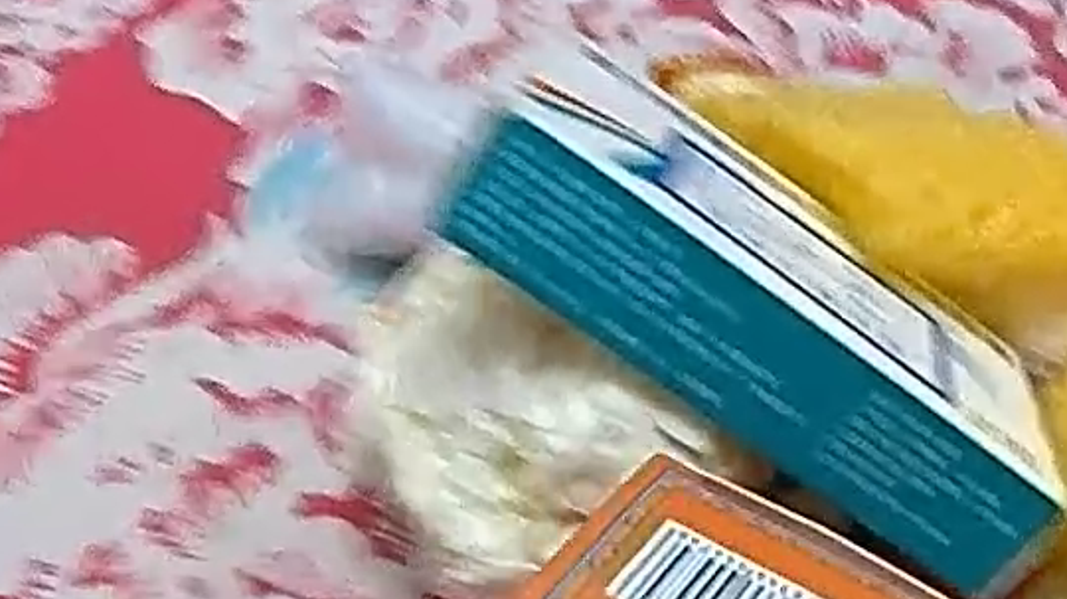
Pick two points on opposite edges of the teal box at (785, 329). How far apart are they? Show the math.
Actual span ≈ 8.7 cm
Endpoints: (489, 123), (1062, 521)
Span in the image = √((1062 − 489)² + (521 − 123)²) = 698 px
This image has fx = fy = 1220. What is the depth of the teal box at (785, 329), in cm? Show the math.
Distance = focal length × actual span / span in the image = 1220 × 8.7 / 698 = 15.2 cm
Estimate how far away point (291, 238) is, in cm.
23.4
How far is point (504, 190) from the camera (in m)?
0.138
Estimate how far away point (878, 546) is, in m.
0.159
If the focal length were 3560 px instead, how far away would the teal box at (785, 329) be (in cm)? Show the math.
Distance = focal length × actual span / span in the image = 3560 × 8.7 / 698 = 44.4 cm
